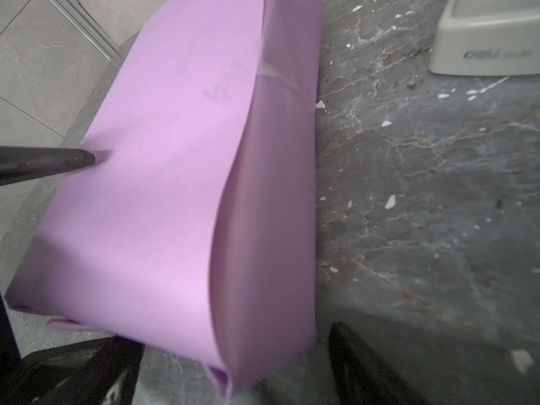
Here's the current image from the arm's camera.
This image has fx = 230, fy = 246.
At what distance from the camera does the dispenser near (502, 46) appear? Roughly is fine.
112 mm

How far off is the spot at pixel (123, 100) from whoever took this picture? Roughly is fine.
124 mm

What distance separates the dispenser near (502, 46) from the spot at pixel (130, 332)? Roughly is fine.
179 mm

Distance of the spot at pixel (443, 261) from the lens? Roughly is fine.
101 mm

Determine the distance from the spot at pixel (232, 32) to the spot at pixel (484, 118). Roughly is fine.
119 mm

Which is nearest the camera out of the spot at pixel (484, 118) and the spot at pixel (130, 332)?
the spot at pixel (130, 332)

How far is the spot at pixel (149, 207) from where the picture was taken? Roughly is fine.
70 mm

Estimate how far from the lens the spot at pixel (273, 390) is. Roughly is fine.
103 mm

